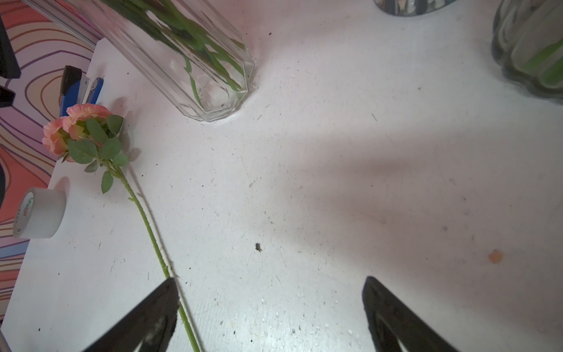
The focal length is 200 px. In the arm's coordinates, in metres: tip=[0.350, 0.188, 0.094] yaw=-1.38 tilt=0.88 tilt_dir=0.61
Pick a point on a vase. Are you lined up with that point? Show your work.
Vase: pixel (174, 38)
Spot straight below the gripper: (316, 270)
Offset right in the picture ≈ -0.092 m
Offset up in the picture ≈ 0.183 m
Picture right, in the arm's axes = (cos(yaw), sin(yaw)) = (cos(-1.38), sin(-1.38)) = (0.190, -0.982)
Picture up, in the arm's axes = (-sin(yaw), cos(yaw)) = (0.982, 0.190)
Move = offset right · picture right + offset up · picture up = -0.092 · (0.190, -0.982) + 0.183 · (0.982, 0.190) = (0.162, 0.125) m
Goal = tip + move = (0.350, 0.188) + (0.162, 0.125) = (0.512, 0.313) m
Distance to move = √(0.162² + 0.125²) = 0.205 m
Lined up (within 0.02 m)? 0.205 ≥ 0.02, so no
